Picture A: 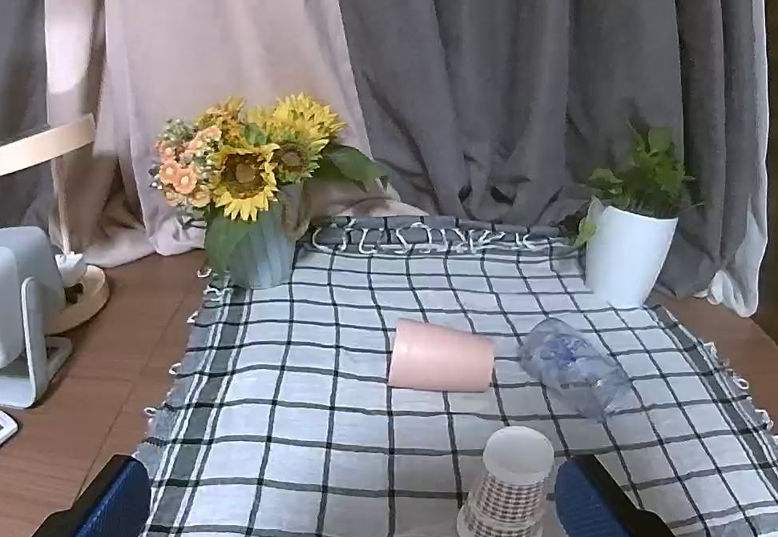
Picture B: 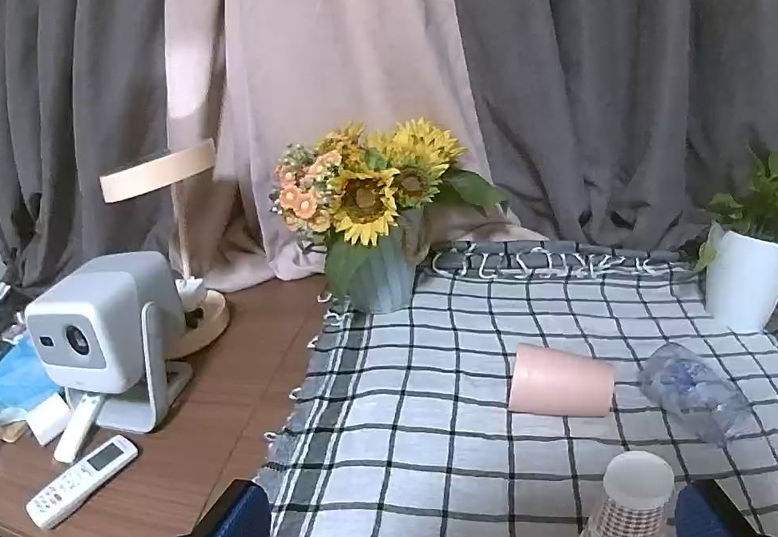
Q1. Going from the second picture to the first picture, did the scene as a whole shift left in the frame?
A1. yes

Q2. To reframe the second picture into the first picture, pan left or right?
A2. right

